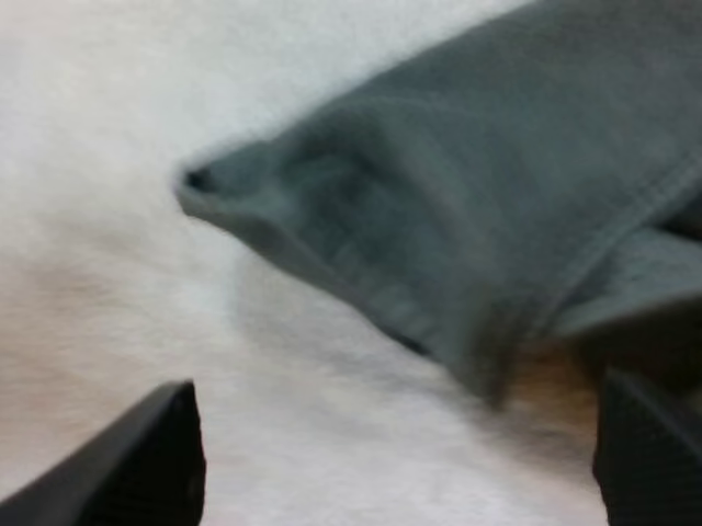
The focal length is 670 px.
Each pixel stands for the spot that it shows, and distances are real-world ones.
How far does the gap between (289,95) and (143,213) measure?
4.03 inches

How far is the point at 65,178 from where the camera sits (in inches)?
15.00

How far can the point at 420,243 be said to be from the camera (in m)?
0.234

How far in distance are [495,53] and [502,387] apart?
4.73 inches

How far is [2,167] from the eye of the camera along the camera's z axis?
1.350ft

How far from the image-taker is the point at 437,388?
257mm

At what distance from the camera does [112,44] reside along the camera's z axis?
1.225ft

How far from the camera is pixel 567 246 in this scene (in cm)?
20.7

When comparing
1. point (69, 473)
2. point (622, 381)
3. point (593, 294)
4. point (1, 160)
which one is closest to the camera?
point (69, 473)

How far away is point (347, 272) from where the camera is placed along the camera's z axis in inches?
9.77

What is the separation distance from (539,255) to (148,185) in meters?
0.218

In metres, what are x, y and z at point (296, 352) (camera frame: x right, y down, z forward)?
(-0.027, 0.034, 0.291)

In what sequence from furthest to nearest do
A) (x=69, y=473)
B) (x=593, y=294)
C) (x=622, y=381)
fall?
(x=593, y=294) > (x=622, y=381) > (x=69, y=473)

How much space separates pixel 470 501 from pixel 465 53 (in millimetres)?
166

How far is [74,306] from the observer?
365 mm

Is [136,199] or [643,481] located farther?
[136,199]

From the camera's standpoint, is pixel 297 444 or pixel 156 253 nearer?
pixel 297 444

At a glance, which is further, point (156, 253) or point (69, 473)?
point (156, 253)

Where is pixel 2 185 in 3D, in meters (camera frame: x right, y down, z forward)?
(-0.216, -0.053, 0.409)

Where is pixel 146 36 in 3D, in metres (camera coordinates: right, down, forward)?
(-0.114, -0.127, 0.361)

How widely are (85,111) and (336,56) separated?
0.166 metres

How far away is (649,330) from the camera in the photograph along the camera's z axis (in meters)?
0.194

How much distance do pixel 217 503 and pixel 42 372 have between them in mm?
140
